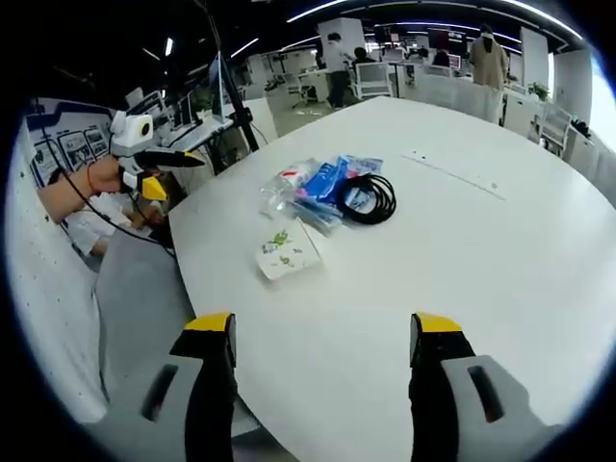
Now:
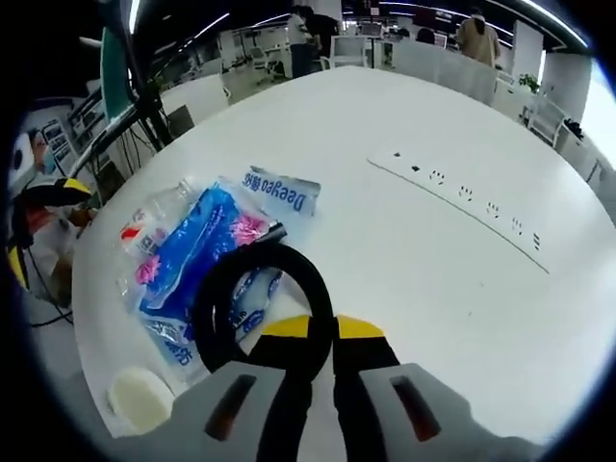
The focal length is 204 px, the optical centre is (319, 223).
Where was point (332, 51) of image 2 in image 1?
[358, 77]
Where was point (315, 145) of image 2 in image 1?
[373, 149]
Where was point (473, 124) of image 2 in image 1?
[464, 134]
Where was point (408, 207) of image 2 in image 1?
[419, 171]
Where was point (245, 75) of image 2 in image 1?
[279, 98]
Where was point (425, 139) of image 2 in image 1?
[430, 144]
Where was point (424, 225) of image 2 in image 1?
[427, 177]
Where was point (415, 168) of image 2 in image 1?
[423, 157]
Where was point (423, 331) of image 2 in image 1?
[430, 207]
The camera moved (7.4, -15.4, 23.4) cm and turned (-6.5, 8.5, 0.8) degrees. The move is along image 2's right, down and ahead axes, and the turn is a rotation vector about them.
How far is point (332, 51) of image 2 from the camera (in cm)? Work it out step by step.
Same point in image 1: (358, 77)
Lens distortion: too large to triangulate
Depth by eye ≈ 187.0 cm
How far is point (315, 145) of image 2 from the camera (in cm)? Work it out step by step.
Same point in image 1: (373, 149)
Lens distortion: too large to triangulate
Depth by eye ≈ 27.4 cm
